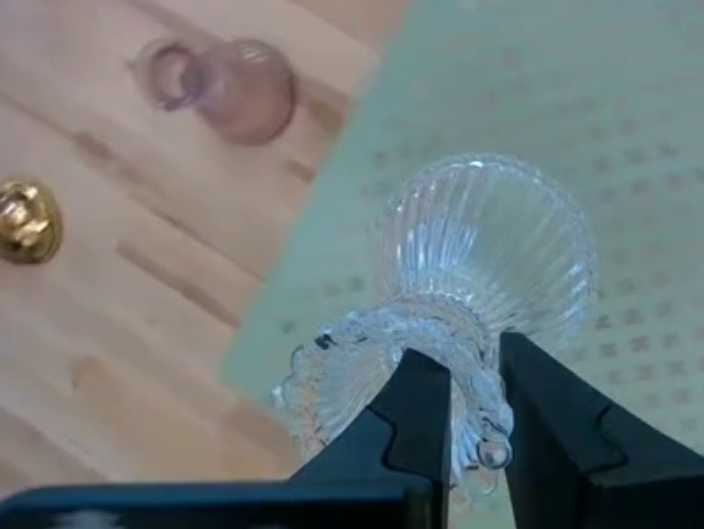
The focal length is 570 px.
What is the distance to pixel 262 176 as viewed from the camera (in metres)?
0.404

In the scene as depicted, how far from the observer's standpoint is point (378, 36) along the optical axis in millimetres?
362

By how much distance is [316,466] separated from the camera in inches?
2.42

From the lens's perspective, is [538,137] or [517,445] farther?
[538,137]

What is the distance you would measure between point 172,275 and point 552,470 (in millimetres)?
402

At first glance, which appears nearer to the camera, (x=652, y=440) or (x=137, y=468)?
(x=652, y=440)

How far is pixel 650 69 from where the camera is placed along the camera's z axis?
0.181 meters

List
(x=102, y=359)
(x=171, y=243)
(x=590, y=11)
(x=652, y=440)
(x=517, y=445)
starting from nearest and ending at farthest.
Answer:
1. (x=652, y=440)
2. (x=517, y=445)
3. (x=590, y=11)
4. (x=171, y=243)
5. (x=102, y=359)

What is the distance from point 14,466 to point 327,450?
561 mm

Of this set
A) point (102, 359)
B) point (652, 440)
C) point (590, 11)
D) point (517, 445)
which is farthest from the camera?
point (102, 359)

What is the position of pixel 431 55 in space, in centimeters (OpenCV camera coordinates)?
(2.9, -7.6, 20.5)

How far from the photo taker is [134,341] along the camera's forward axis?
46.3 centimetres

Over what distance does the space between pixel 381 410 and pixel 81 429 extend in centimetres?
49.0

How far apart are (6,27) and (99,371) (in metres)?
0.264

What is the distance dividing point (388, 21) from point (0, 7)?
0.960ft

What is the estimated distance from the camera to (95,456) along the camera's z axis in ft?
1.623

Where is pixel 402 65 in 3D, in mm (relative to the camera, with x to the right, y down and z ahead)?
(19, -73, 209)

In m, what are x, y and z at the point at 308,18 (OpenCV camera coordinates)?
(-0.027, -0.158, 0.375)

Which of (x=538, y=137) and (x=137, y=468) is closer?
(x=538, y=137)

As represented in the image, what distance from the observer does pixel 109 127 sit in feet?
1.434

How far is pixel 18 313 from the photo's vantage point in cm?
49.5

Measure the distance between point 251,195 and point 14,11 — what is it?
223 mm

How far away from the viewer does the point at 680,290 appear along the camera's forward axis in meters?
0.191
